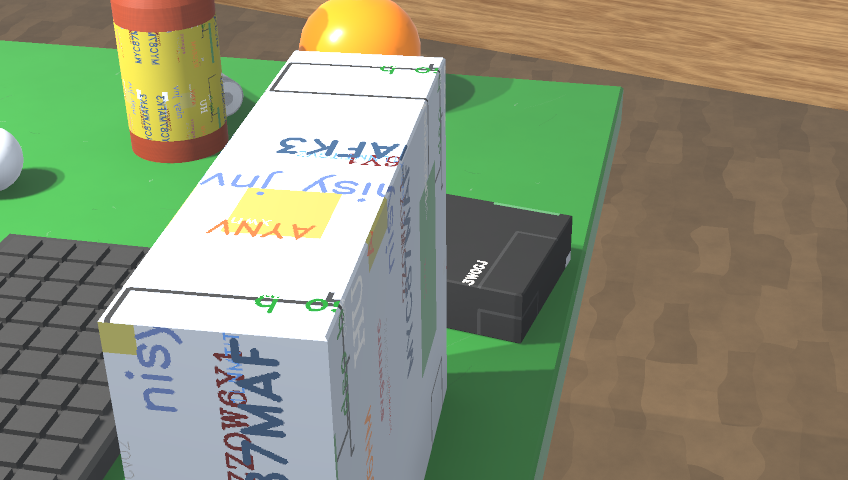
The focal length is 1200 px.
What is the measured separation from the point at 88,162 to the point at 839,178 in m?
2.175

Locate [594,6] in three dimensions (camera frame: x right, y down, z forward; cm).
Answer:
(44.4, -60.8, 312.2)

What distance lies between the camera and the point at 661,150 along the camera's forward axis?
2750 millimetres

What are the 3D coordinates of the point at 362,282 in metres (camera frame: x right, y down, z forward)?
(-0.017, 0.012, 0.334)

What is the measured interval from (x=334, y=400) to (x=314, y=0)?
3320mm

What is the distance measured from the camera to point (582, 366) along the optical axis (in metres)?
2.021

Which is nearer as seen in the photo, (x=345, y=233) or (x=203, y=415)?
(x=203, y=415)

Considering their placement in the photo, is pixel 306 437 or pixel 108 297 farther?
pixel 108 297

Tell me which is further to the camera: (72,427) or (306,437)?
(72,427)

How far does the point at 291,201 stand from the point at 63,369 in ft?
0.716

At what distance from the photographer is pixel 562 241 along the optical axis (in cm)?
61.3

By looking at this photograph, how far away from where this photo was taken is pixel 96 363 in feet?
1.761

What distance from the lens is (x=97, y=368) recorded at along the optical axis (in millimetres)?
530

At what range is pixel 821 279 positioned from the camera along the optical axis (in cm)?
225.3

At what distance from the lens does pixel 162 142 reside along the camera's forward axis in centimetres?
74.2

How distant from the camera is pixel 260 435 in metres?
0.315

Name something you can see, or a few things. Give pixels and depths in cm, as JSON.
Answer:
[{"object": "box", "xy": [501, 265], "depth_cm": 58.1}]

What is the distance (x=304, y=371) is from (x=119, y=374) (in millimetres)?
51
